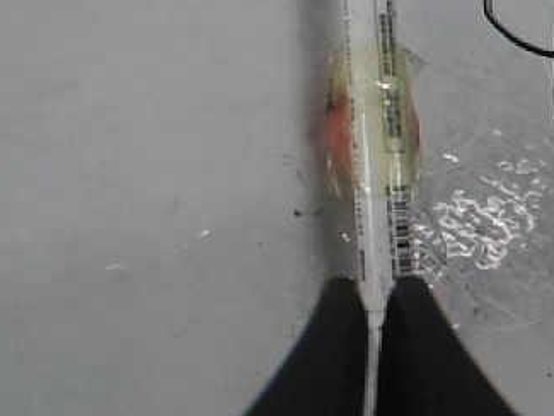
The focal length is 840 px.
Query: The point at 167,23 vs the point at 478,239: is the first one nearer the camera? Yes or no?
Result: Yes.
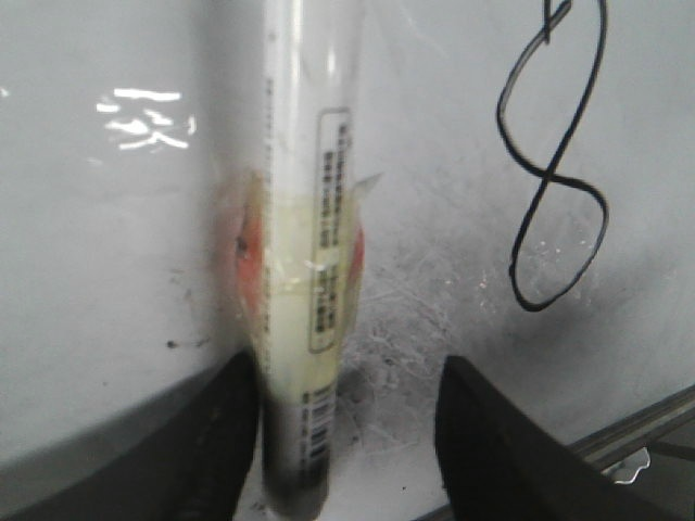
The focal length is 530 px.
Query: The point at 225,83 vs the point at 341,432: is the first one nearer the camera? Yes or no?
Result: Yes.
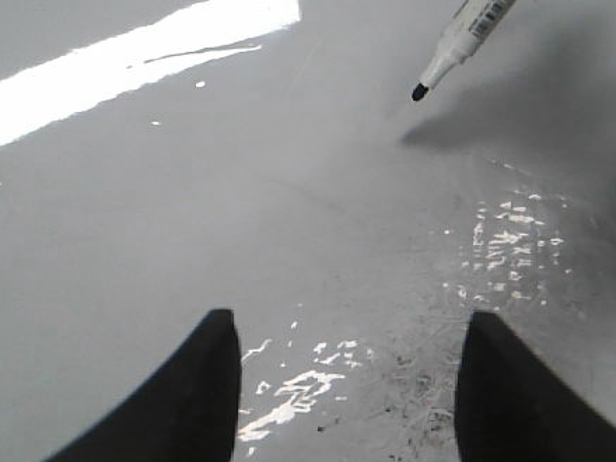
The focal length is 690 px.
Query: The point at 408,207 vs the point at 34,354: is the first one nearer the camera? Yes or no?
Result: No.
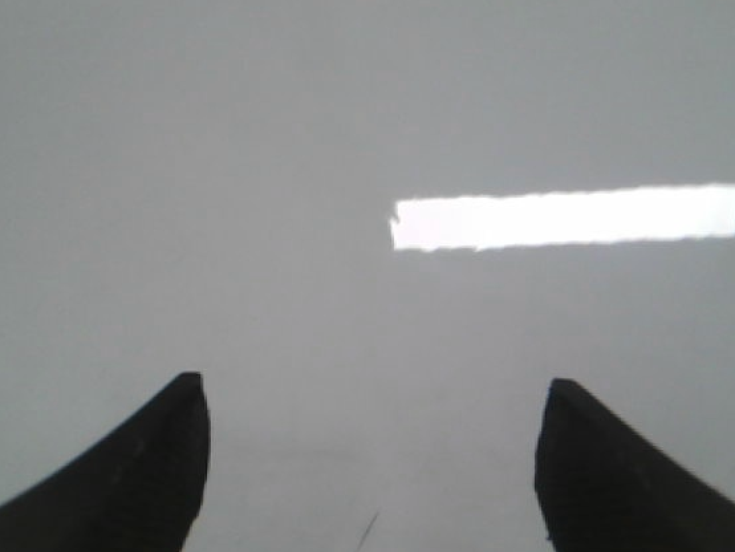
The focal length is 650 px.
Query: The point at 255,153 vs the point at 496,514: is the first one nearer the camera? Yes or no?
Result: No.
